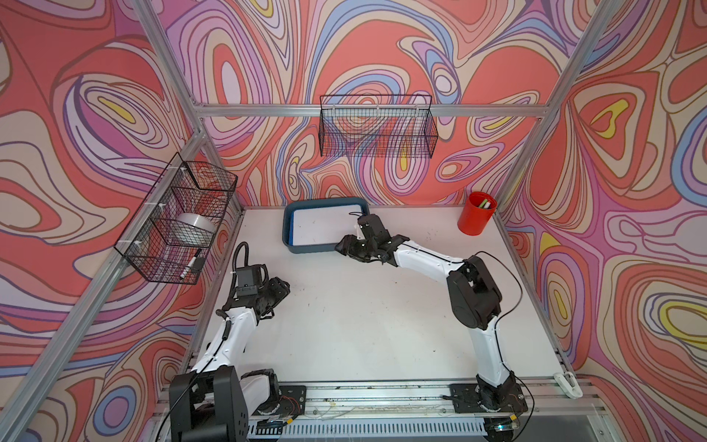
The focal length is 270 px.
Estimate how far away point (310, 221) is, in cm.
111.8
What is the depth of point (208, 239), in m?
0.742
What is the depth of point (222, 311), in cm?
59.0
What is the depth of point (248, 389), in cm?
54.7
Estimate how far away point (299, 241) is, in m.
1.054
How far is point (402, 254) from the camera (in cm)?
67.7
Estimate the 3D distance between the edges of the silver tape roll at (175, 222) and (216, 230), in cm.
9.9
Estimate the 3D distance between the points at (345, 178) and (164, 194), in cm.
64.9
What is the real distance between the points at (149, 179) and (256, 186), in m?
0.459
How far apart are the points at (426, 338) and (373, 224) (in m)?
0.417
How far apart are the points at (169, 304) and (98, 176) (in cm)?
40.7
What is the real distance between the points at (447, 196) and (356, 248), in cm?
61.3
